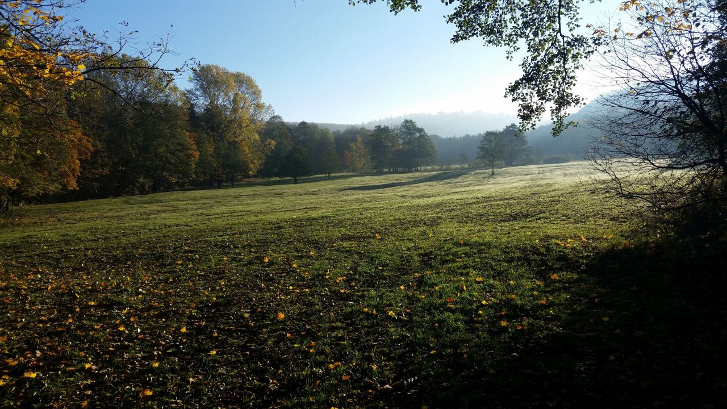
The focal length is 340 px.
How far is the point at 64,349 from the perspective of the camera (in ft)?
20.7

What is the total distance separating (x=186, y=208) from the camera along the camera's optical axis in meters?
29.8

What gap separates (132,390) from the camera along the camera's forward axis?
530cm

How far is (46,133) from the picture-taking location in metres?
23.1

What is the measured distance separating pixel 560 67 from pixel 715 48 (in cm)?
304

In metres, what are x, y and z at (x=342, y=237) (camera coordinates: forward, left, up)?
(15.01, 0.93, -1.49)

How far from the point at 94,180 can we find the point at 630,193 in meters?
53.4

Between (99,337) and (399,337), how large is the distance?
6.06 m

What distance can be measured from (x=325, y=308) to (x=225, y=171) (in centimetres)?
5326

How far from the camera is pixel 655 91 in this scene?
311 inches

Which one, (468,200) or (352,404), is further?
(468,200)

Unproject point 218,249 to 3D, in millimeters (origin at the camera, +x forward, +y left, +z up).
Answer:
(13664, 5907, -1815)

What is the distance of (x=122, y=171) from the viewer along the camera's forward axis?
148 ft

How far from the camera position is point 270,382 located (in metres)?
5.53

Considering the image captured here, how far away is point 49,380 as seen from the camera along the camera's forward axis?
17.8 feet

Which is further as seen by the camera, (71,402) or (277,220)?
(277,220)

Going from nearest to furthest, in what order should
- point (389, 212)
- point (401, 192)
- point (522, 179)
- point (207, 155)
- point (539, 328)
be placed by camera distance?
point (539, 328) → point (389, 212) → point (401, 192) → point (522, 179) → point (207, 155)

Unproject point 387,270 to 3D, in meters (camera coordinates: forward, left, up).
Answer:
(10.60, -0.74, -2.07)

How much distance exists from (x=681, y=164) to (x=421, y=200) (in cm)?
2025

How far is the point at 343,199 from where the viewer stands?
32250 mm

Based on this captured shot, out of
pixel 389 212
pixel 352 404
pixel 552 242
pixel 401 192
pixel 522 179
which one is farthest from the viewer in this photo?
pixel 522 179

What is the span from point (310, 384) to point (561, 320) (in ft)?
16.5

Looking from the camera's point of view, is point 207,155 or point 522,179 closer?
point 522,179
